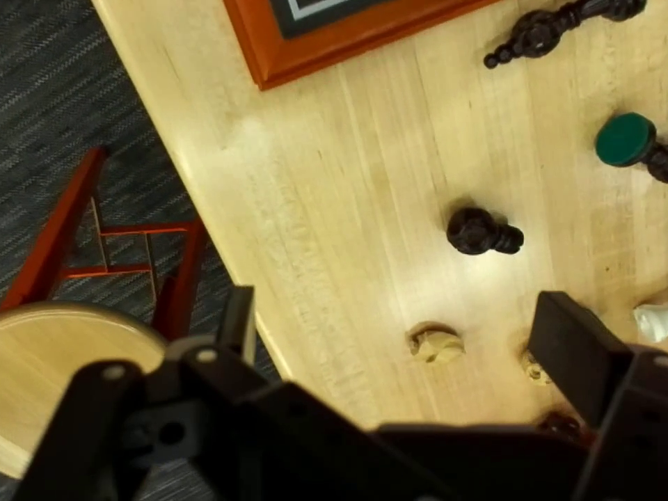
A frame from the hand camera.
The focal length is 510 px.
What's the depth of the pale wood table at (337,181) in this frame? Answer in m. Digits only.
0.272

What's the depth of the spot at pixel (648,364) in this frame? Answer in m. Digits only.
0.118

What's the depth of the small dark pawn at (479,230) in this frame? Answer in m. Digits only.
0.276

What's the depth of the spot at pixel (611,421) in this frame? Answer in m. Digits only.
0.091

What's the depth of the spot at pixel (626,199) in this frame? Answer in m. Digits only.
0.307

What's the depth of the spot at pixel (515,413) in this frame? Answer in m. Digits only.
0.375

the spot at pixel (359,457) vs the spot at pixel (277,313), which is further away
spot at pixel (277,313)

